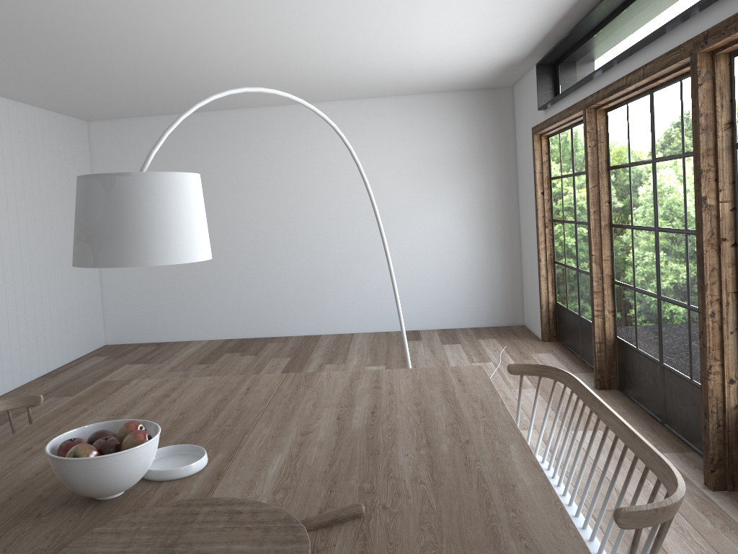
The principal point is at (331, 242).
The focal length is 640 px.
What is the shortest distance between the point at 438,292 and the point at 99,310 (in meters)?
4.25

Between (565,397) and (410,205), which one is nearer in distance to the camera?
(565,397)

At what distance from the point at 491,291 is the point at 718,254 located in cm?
458

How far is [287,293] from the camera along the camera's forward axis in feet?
25.9

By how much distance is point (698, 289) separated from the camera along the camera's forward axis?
3213mm

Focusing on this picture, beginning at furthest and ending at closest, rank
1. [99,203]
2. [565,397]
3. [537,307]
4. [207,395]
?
[537,307]
[565,397]
[207,395]
[99,203]

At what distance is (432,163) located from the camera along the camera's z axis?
7652 mm

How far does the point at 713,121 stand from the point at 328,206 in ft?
16.6

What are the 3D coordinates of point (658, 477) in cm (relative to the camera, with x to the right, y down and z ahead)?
(86, 62, 167)

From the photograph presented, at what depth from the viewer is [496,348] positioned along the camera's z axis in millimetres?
6570

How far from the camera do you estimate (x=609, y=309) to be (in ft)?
16.1

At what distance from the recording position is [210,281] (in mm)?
7983

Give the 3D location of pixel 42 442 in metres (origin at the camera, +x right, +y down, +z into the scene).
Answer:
(-1.05, 0.73, 2.32)

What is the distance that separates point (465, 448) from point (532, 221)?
17.3ft

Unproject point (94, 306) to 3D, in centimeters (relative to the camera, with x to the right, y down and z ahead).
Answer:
(-295, 79, 790)

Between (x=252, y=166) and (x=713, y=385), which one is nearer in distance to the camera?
(x=713, y=385)

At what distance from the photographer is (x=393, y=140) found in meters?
7.68

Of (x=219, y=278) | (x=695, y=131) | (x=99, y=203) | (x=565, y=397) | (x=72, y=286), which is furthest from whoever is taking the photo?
(x=219, y=278)

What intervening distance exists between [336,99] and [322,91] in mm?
590

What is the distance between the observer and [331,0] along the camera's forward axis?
402 centimetres

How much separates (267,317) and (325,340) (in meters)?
0.88

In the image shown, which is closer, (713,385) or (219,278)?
(713,385)

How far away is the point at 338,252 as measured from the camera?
25.6 feet
